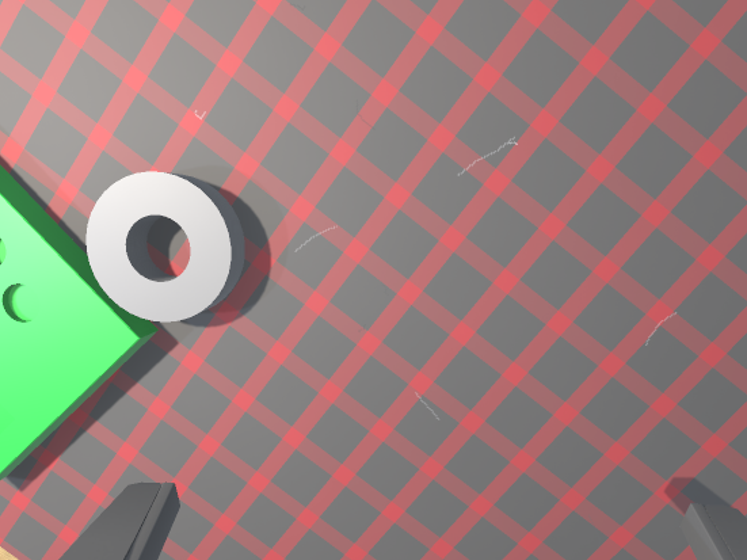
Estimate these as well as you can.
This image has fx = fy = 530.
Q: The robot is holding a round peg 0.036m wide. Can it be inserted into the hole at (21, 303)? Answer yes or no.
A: No
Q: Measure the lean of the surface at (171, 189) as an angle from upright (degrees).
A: Around 90 deg
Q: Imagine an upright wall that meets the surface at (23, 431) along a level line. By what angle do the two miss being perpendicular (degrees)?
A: Around 0 deg
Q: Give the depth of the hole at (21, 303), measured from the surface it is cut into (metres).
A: Around 0.004m
